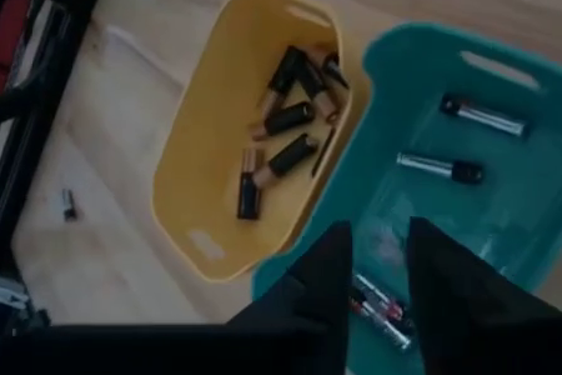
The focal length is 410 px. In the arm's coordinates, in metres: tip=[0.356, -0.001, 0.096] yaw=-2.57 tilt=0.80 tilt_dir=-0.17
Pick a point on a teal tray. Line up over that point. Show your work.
Teal tray: pixel (532, 186)
Spot straight below the gripper: (491, 229)
Error right in the image ≈ 0.019 m
Error up in the image ≈ 0.019 m
Image right, in the arm's axes = (cos(yaw), sin(yaw)) = (cos(-2.57), sin(-2.57)) = (-0.841, -0.541)
Image up, in the arm's axes = (-sin(yaw), cos(yaw)) = (0.541, -0.841)
Move = error right × image right + error up × image up = 0.019 × (-0.841, -0.541) + 0.019 × (0.541, -0.841) = (-0.006, -0.026) m
New position = tip + move = (0.356, -0.001) + (-0.006, -0.026) = (0.350, -0.027) m
Length of the move = √((-0.006)² + (-0.026)²) = 0.027 m
Lined up before the move (within 0.02 m)? 0.027 ≥ 0.02, so no
